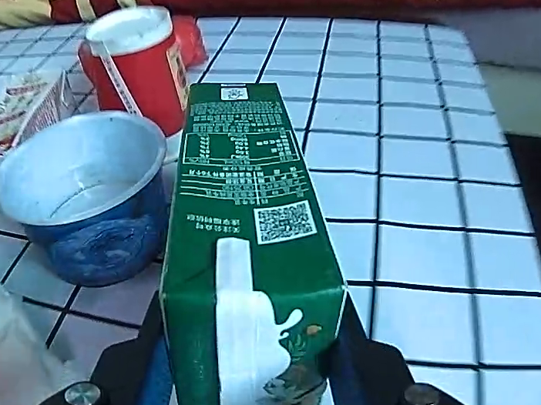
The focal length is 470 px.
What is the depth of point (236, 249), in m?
0.10
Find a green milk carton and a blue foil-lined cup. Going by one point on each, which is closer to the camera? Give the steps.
Green milk carton: at (253, 286), depth ~ 9.5 cm
Blue foil-lined cup: at (82, 189), depth ~ 25.3 cm
Depths: 9.5 < 25.3
Answer: green milk carton
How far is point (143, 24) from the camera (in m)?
0.26
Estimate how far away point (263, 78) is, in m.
0.36
